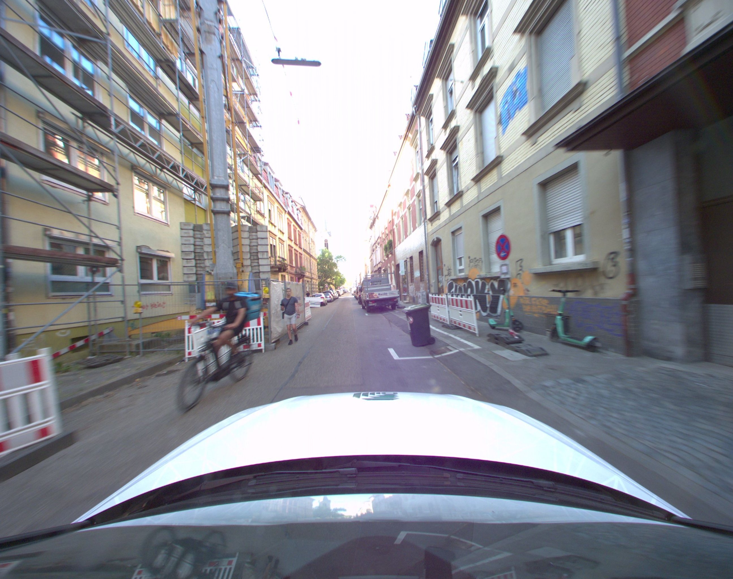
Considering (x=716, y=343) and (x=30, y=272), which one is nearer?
(x=716, y=343)

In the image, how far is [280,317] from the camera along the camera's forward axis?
8.57 m

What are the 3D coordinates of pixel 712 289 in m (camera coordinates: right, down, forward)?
(4.86, 0.02, 3.91)

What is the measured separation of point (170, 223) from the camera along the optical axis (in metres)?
11.3

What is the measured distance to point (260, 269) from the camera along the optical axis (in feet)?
38.3

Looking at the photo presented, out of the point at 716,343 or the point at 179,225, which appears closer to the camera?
the point at 716,343

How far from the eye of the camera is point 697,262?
4.02 metres

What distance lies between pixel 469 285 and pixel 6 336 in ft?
41.5

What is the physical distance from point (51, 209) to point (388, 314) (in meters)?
12.6

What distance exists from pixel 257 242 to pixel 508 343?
10344mm

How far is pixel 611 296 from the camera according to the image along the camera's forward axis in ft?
16.3

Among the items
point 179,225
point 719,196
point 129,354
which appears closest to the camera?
point 719,196

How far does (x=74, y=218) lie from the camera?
724 cm

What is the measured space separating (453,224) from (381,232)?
2640cm

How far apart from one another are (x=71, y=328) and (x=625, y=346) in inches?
481

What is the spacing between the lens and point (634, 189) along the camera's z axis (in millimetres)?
4552

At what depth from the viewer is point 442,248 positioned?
14.0 meters

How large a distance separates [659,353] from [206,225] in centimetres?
1334

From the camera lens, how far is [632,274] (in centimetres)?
464

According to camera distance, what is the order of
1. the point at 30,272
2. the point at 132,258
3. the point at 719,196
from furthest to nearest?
the point at 132,258, the point at 30,272, the point at 719,196

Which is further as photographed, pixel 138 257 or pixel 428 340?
pixel 138 257

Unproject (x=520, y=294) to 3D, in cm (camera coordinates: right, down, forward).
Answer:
(410, 18, 754)

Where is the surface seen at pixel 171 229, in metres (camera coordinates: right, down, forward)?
(-8.19, -2.35, 11.21)
